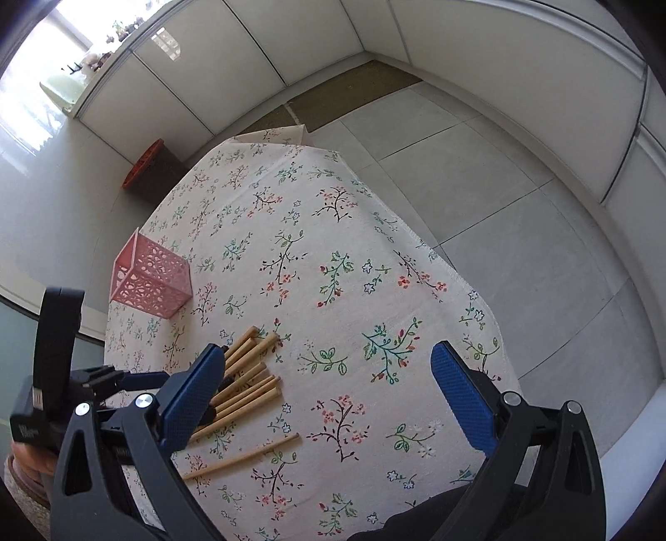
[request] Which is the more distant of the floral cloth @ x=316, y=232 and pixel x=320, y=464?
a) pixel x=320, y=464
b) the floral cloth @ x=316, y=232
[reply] b) the floral cloth @ x=316, y=232
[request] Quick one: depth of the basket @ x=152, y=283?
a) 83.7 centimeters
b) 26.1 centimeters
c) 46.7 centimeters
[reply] b) 26.1 centimeters
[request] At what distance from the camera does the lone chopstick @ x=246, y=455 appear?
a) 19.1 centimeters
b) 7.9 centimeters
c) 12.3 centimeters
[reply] a) 19.1 centimeters
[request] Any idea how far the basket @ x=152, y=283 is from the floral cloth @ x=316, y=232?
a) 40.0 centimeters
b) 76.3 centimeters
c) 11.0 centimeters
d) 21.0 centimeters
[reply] d) 21.0 centimeters
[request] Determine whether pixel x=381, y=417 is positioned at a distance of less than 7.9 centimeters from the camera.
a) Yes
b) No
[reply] b) No
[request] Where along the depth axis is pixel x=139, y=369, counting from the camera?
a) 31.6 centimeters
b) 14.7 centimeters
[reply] a) 31.6 centimeters
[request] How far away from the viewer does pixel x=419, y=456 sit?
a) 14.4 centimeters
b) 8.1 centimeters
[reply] a) 14.4 centimeters
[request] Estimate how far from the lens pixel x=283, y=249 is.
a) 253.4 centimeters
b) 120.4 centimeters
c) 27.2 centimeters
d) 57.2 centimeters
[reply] c) 27.2 centimeters
